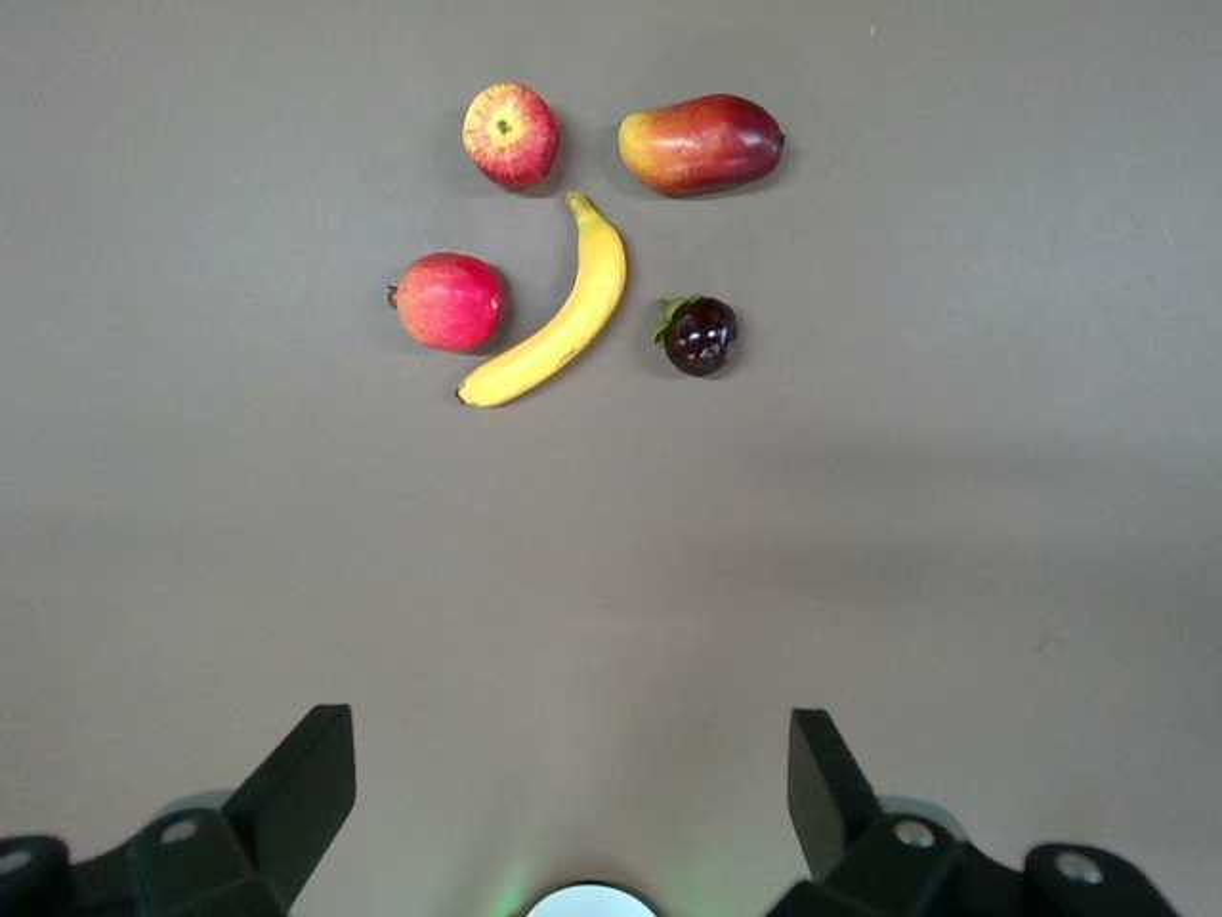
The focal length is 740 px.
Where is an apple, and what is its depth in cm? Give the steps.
Pixel: (510, 132)
Endpoints: (476, 99), (549, 172)
Span in the image = sqrt((549 - 476)^2 + (172 - 99)^2) = 103 px
Real span: about 7.1 cm
Distance from the camera = focal length * real span / span in the image = 740 * 7.1 / 103 = 51.0 cm
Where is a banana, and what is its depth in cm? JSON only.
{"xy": [531, 362], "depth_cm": 58.6}
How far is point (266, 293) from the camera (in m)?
0.622
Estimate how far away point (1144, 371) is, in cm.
60.1
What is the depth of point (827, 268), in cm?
59.9
